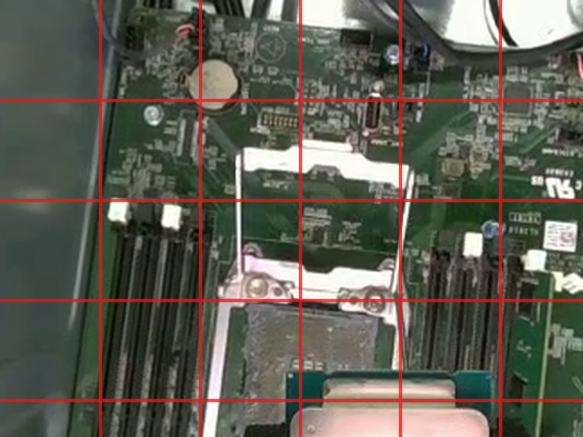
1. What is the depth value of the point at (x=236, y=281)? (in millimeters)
286
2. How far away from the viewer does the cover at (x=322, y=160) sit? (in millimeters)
287
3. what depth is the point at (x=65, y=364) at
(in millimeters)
286
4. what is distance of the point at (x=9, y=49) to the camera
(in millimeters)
203
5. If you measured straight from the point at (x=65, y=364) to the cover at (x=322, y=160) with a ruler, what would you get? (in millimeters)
127
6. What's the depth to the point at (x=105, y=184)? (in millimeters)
294
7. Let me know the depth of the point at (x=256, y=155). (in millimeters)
288
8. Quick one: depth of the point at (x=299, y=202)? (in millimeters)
288
